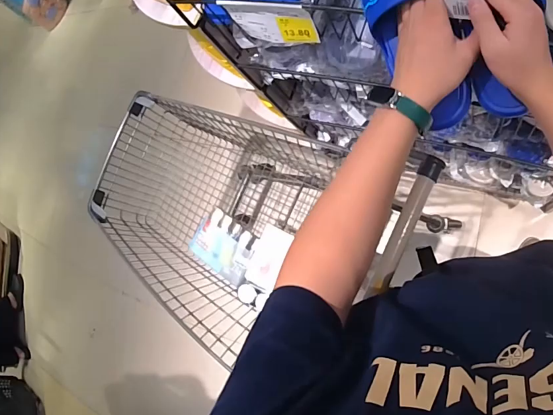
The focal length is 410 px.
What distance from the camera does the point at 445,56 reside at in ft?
1.133

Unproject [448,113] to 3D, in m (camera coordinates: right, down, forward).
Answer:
(0.177, -0.098, 0.389)

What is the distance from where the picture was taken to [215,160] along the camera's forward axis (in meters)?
1.220

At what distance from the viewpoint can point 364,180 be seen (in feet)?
1.206

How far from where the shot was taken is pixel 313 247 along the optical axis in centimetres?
37.3

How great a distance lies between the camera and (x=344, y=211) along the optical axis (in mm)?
368

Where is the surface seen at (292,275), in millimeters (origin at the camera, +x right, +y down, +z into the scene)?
(14, 63, 384)

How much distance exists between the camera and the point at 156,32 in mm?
1807

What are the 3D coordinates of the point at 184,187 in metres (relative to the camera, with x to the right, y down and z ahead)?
(-0.290, -0.053, 1.239)

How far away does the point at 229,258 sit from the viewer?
1122mm

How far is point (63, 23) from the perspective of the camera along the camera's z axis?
232.9 centimetres

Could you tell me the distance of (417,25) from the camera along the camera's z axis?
1.172ft
